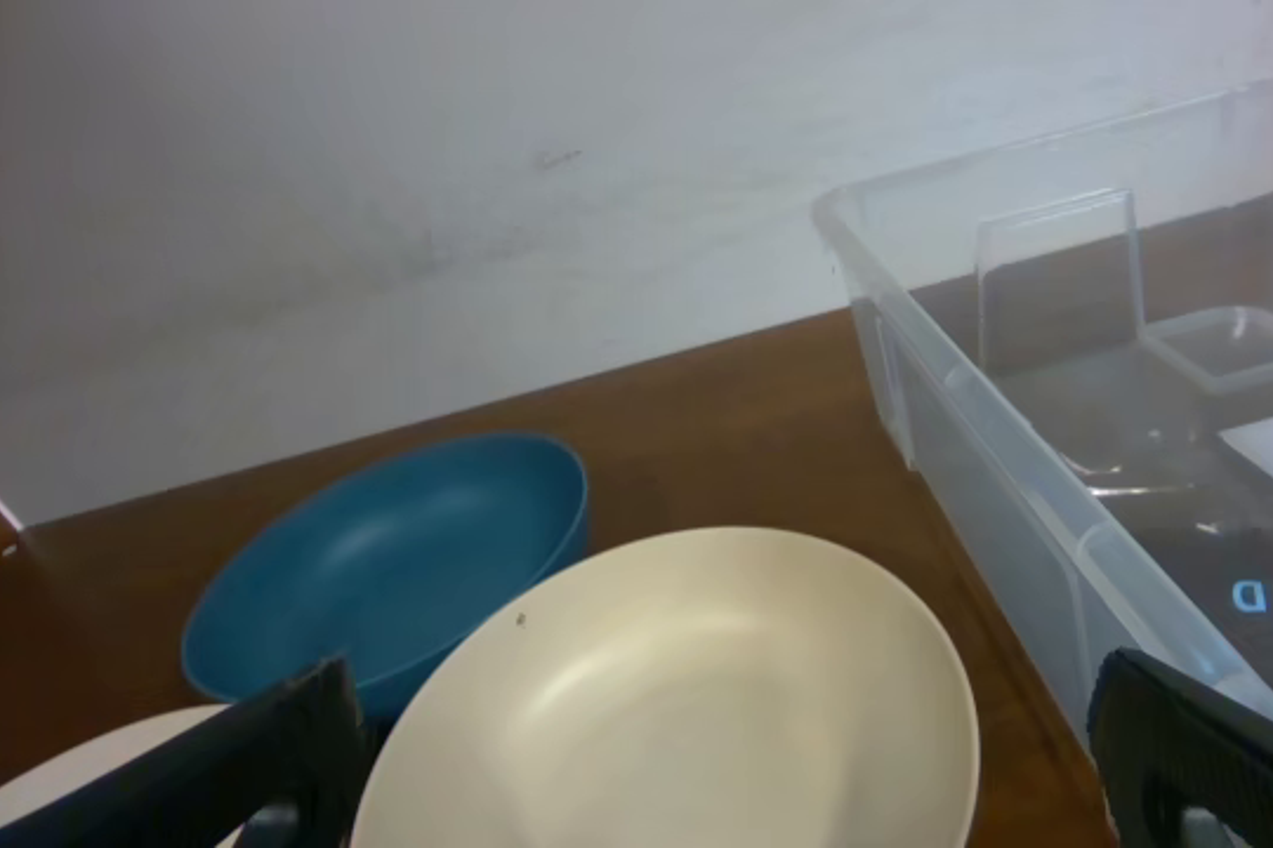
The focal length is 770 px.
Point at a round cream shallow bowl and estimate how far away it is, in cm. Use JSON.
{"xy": [710, 698], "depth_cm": 31.3}
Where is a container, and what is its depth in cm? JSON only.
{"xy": [1170, 290], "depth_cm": 46.7}
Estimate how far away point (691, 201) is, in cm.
56.9
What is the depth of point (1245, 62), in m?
0.581
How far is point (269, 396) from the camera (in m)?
0.592
